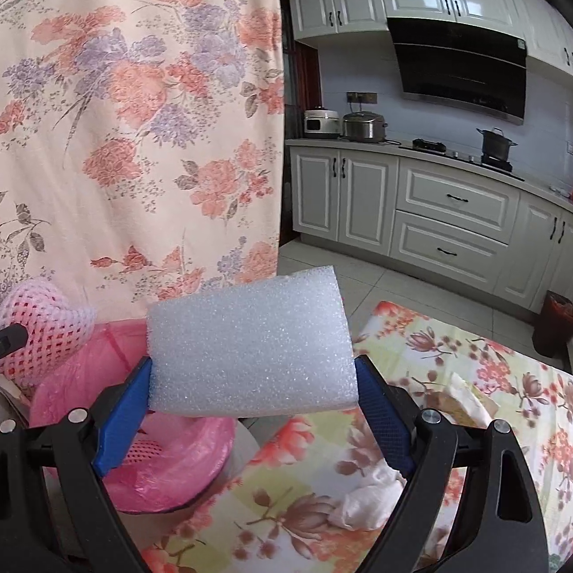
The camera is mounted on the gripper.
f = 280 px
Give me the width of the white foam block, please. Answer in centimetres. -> 5.3cm
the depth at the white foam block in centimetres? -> 10.2cm
